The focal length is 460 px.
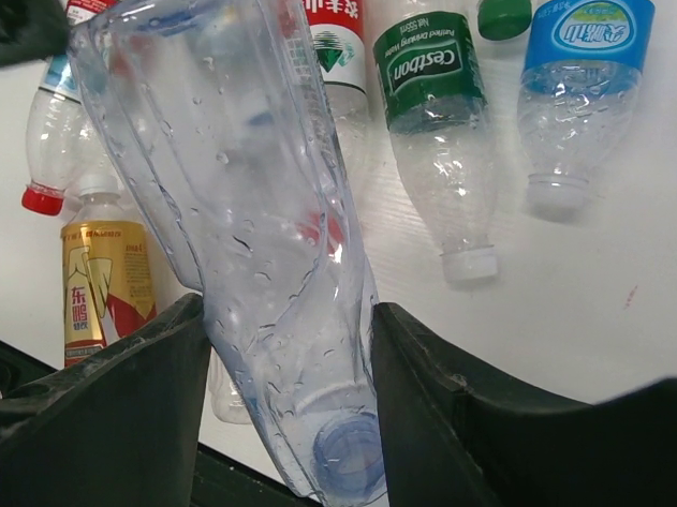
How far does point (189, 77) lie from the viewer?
0.365ft

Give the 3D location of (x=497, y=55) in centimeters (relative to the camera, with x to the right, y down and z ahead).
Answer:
(11.1, -14.0, 33.4)

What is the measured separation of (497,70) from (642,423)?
33.8cm

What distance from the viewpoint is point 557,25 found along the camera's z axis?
273mm

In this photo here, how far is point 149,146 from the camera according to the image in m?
0.114

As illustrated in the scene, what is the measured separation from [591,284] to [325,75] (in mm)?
219

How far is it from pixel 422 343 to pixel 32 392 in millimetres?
75

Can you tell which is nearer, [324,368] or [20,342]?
[324,368]

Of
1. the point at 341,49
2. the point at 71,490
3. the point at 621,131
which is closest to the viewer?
the point at 71,490

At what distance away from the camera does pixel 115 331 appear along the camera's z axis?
33.1 cm

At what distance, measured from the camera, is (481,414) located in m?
0.063

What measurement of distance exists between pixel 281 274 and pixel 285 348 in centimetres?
2.3

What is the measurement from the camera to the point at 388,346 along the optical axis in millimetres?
119

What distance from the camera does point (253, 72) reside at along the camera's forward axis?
115mm

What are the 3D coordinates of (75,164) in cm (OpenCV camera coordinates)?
(-23.2, -7.9, 38.7)

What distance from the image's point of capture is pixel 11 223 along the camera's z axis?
438 mm

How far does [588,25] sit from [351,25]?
0.457 feet

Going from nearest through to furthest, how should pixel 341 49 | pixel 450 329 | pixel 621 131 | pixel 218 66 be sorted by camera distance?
pixel 218 66
pixel 621 131
pixel 341 49
pixel 450 329

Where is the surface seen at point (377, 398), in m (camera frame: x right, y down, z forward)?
(0.011, 0.043, 0.138)

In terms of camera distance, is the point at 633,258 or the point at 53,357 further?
the point at 53,357

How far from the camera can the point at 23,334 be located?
427 mm

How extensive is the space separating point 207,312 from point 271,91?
0.209 feet

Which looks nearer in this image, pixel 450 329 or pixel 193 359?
pixel 193 359
